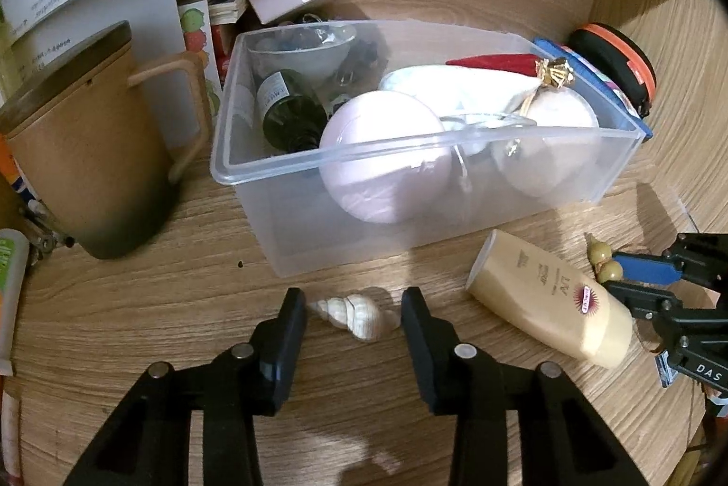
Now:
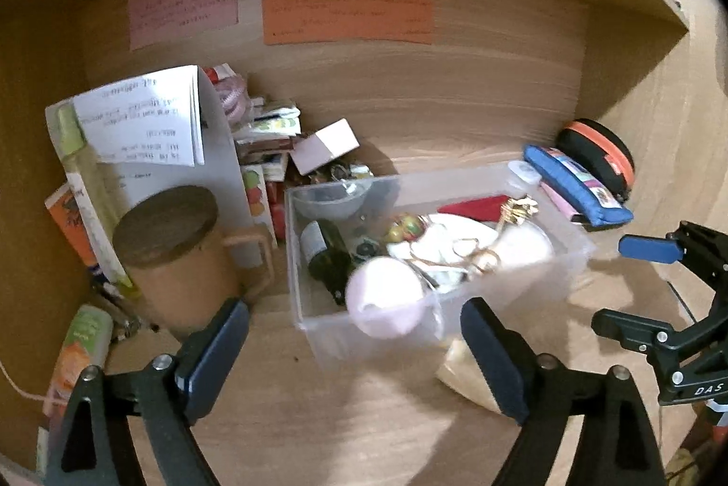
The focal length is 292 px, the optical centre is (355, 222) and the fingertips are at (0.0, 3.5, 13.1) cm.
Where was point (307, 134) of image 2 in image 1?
out of view
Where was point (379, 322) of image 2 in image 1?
[374, 167]
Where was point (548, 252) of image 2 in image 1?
[594, 125]
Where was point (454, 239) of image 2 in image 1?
[479, 88]
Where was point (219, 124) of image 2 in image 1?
out of view
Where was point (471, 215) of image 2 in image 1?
[497, 68]
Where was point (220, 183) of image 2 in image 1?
[149, 20]
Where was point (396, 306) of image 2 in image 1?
[404, 138]
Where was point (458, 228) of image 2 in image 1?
[483, 75]
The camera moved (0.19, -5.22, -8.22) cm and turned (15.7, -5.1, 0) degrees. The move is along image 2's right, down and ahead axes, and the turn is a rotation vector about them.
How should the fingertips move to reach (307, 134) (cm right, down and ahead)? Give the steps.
Same point in image 1: out of view, so can't triangulate
Depth ≈ 31.3 cm
Right of the camera ≈ -5.4 cm
Down from the camera ≈ -9.8 cm
Offset = (right, down, depth) − fingertips = (-5.4, -9.8, 31.3) − (0.0, 3.5, 13.1) = (-5.4, -13.3, 18.2) cm
Would the fingertips close on that exact spot? no
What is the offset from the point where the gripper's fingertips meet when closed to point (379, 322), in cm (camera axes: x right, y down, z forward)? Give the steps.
Same point in image 1: (374, 167)
Lens distortion: small
With the camera's turn undone = (374, 167) rotated by (-15.7, 5.1, 0) degrees = (400, 248)
Parallax in y = 248 − 322 = -74 px
Pixels from centre = 248 − 222 = 26 px
Depth = (focal length × move down − pixels from centre × move ahead) ÷ parallax = (292 × (-5.22) − 26 × (-8.22)) ÷ (-74) = (-1524.24 − (-213.72)) ÷ (-74) = -1310.52 ÷ (-74) = 17.7 cm
Right of the camera ≈ 1.5 cm
Down from the camera ≈ 6.3 cm
Offset = (right, down, depth) − fingertips = (1.5, 6.3, 17.7) − (0.0, 3.5, 13.1) = (1.5, 2.8, 4.6) cm
Would the fingertips close on that exact spot? no
